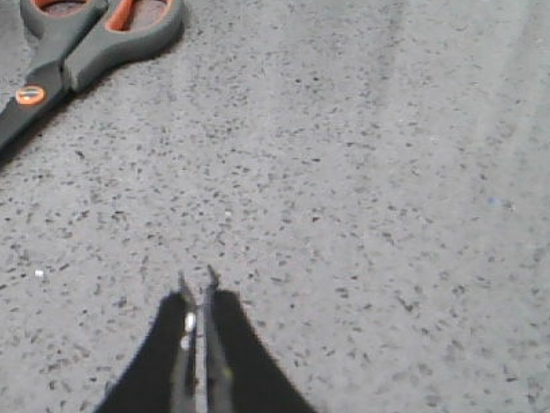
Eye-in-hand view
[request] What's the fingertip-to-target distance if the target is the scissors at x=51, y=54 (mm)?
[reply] 189 millimeters
